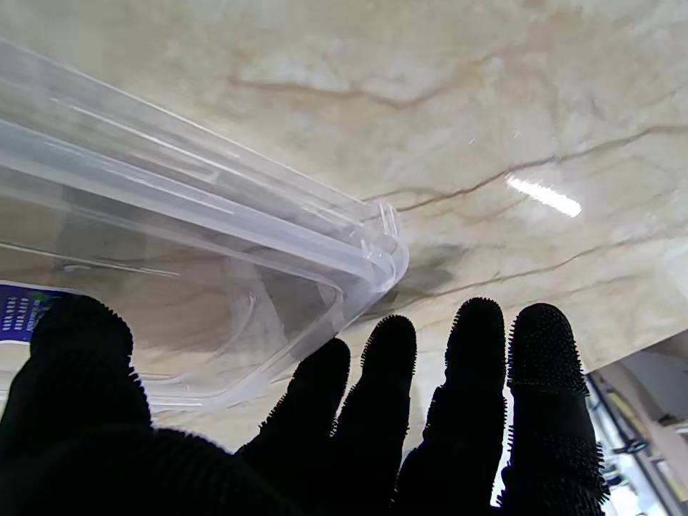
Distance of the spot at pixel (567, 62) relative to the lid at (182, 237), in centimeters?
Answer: Approximately 10.7 centimetres.
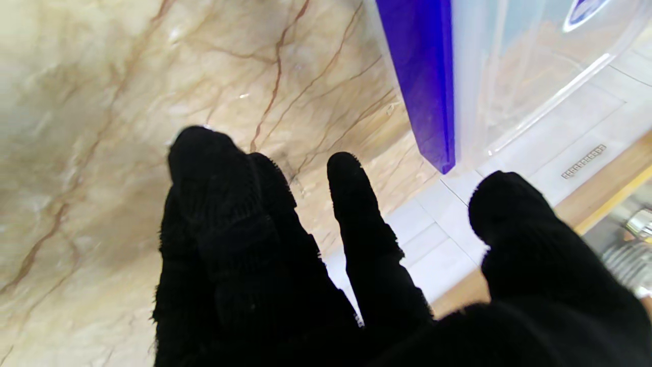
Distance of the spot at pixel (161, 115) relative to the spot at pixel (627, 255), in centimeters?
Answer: Approximately 47.1 centimetres.
